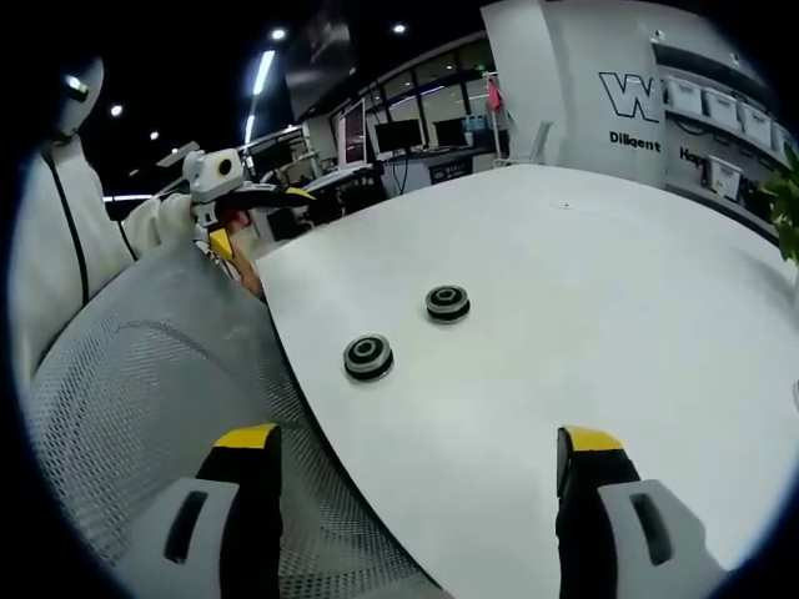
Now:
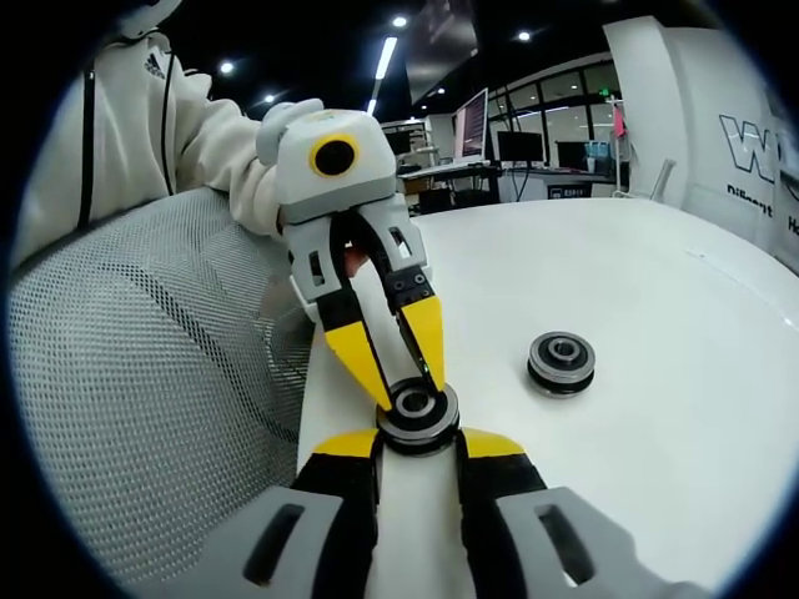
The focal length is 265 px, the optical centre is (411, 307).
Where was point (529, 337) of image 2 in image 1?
[423, 294]
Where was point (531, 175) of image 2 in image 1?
[411, 161]
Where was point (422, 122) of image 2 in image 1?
[300, 129]
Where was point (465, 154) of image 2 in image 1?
[348, 159]
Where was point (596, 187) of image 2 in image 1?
[476, 159]
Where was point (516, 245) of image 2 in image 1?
[405, 235]
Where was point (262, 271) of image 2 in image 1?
[226, 302]
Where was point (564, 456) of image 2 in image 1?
[464, 349]
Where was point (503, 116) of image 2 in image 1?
[379, 107]
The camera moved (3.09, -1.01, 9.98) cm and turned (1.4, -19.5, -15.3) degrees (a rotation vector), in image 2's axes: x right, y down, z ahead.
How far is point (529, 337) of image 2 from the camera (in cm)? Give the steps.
In image 1: (423, 294)
Lens distortion: too large to triangulate
Depth by eye ≈ 18.0 cm
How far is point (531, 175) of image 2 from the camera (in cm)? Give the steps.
In image 1: (411, 161)
Lens distortion: too large to triangulate
Depth by eye ≈ 181.4 cm
